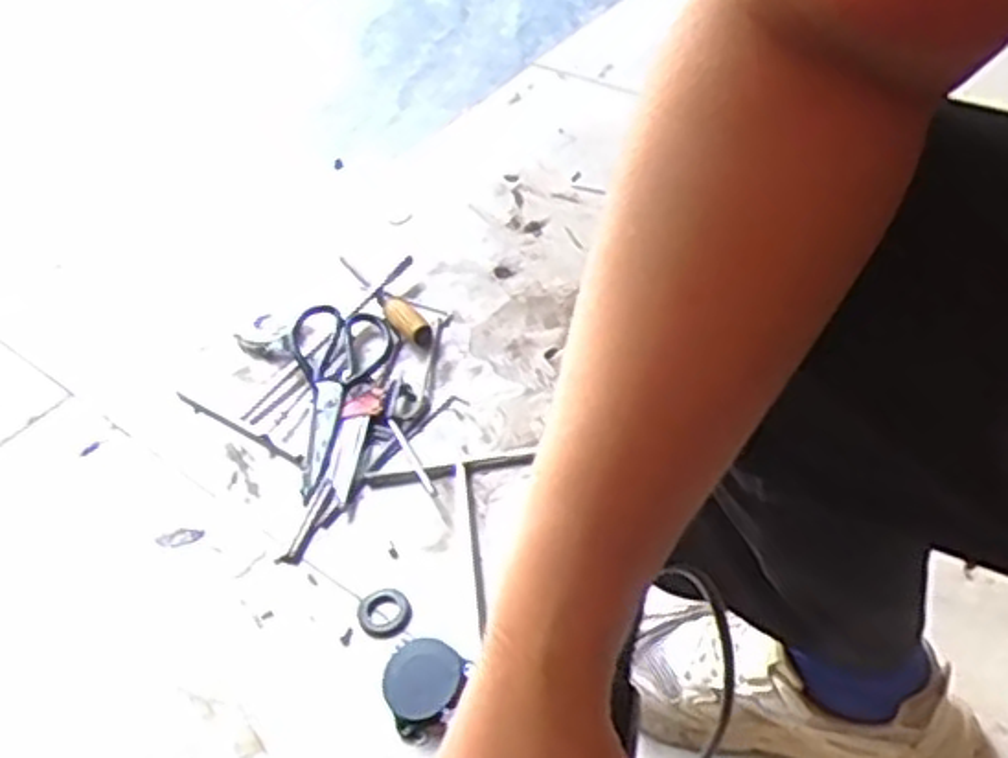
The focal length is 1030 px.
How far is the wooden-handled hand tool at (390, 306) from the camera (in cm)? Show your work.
Edges: (343, 256), (415, 346)
Real size across the line of sight ≈ 12.5 cm
Size in pixels = √((415 − 343)² + (346 − 256)²) = 115 px
Distance = focal length × real size / size in pixels = 1030 × 12.5 / 115 = 112.0 cm
